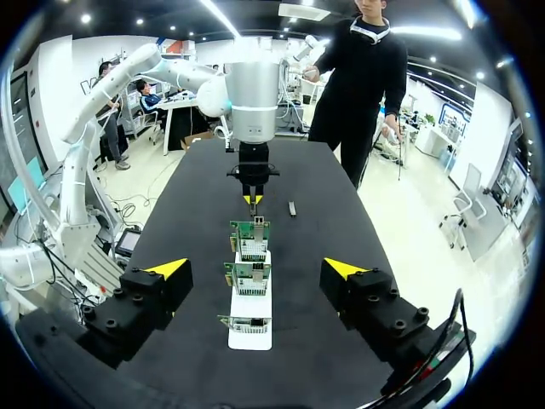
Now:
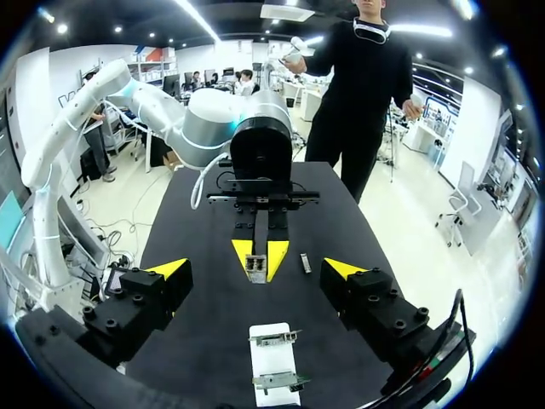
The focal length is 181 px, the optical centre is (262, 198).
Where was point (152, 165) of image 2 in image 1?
[170, 149]
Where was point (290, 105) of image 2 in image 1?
[307, 102]
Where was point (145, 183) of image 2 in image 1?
[162, 165]
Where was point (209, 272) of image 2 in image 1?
[212, 208]
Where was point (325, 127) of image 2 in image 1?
[325, 117]
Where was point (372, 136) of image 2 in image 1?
[370, 124]
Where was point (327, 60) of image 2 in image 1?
[330, 56]
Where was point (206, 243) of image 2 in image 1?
[213, 189]
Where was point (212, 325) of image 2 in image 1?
[206, 248]
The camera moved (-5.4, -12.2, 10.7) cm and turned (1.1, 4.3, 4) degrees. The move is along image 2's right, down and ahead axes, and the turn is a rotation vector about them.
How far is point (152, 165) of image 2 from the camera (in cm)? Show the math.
Same point in image 1: (170, 149)
Lens distortion: too large to triangulate
Depth by eye ≈ 213.5 cm
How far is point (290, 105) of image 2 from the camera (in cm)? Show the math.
Same point in image 1: (307, 102)
Lens distortion: too large to triangulate
Depth by eye ≈ 460.0 cm
